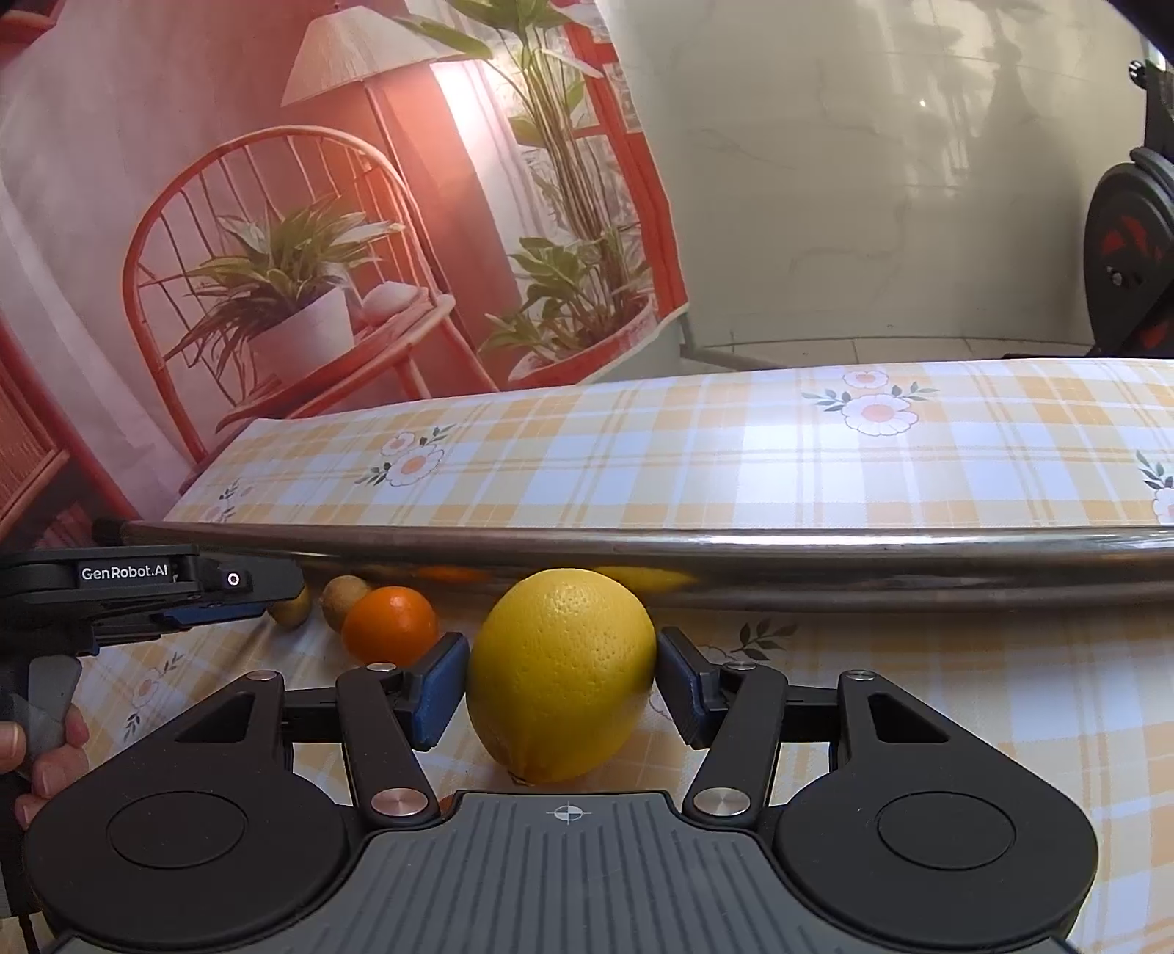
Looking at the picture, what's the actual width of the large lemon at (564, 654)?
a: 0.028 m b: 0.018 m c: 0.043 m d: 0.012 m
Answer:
c
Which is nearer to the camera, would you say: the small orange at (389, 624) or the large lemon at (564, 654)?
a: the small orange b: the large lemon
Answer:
b
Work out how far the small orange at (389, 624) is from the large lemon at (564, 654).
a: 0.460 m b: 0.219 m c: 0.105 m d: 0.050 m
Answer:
c
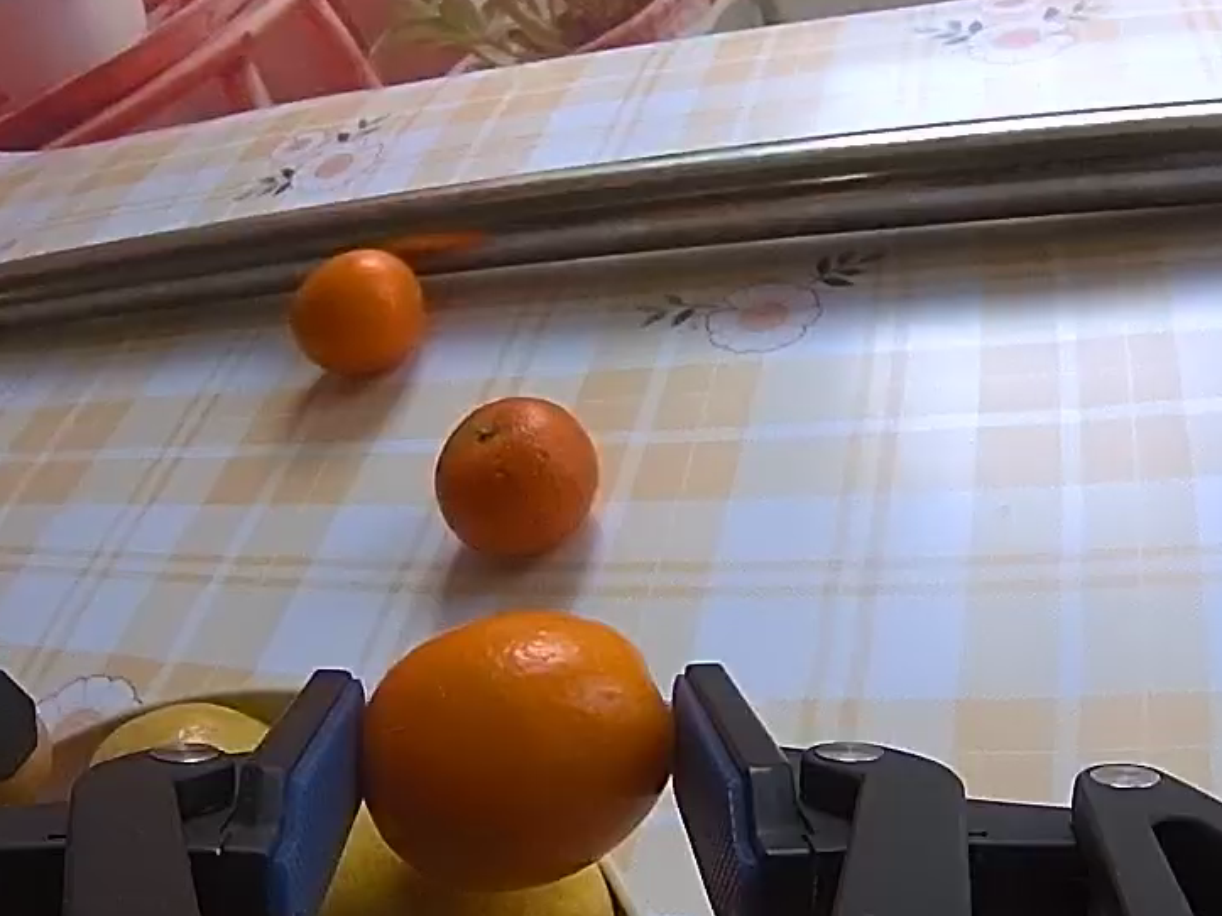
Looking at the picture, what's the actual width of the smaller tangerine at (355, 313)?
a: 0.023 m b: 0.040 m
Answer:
b
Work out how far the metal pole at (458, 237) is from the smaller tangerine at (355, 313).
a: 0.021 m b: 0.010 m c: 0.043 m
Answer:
c
